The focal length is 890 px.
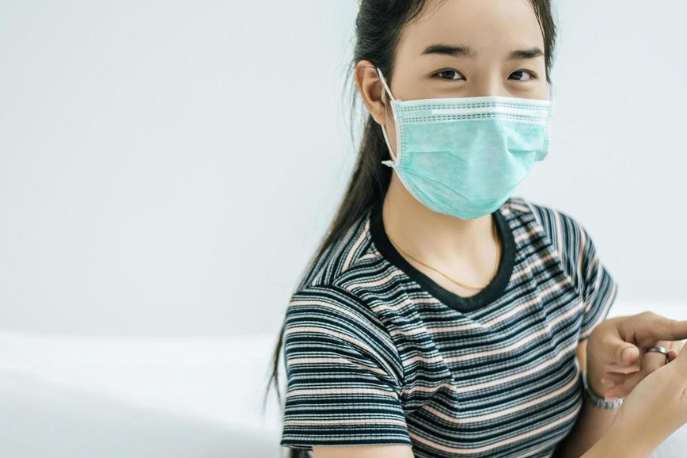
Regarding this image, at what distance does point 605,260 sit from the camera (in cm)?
154

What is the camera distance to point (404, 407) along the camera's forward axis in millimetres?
935

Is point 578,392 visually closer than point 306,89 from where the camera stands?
Yes

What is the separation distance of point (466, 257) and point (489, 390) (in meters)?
0.15

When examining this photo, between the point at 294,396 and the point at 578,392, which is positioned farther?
the point at 578,392

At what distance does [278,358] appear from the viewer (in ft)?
3.63

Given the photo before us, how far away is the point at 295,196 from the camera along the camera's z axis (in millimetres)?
1485

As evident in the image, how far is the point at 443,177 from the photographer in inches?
37.0

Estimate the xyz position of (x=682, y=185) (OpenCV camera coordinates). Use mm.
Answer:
(554, -70, 1520)

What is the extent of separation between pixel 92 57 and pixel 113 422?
0.59 metres

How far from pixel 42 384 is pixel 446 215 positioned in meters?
0.61

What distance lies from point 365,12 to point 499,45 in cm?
16

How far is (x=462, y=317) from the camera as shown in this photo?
3.15ft

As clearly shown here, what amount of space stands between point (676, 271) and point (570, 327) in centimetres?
57

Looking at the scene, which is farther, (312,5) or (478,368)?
(312,5)

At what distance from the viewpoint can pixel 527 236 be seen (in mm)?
1087

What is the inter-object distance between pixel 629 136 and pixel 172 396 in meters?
0.84

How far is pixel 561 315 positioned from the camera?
41.1 inches

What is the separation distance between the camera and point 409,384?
0.92 meters

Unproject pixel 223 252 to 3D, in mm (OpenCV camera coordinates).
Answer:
(-201, 39, 1481)

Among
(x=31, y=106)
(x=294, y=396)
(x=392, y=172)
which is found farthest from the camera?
(x=31, y=106)

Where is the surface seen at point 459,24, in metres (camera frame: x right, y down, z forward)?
(0.11, -0.20, 0.89)

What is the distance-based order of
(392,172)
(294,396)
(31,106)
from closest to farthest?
(294,396) → (392,172) → (31,106)
